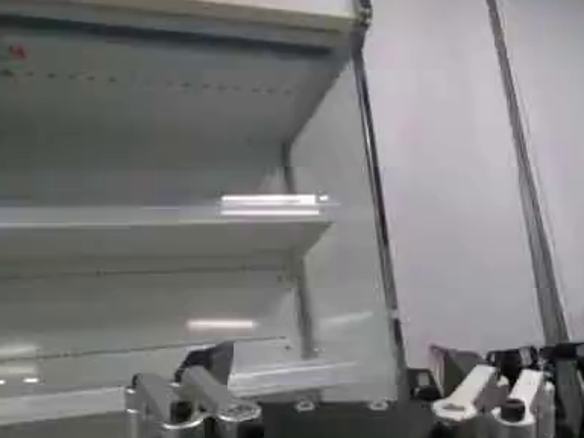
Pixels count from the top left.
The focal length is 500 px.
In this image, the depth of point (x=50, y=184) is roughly one hundred thirty-three centimetres.
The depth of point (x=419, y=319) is one hundred seventy-one centimetres.
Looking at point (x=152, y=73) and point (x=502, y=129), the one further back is point (x=502, y=129).
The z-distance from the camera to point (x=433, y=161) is one hundred ninety-two centimetres.
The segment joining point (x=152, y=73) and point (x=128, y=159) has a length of thirty-three centimetres.
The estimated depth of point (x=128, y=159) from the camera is one hundred forty-one centimetres.
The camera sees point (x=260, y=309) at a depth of one hundred thirty-seven centimetres.
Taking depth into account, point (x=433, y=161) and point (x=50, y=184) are one hundred thirty-three centimetres apart.
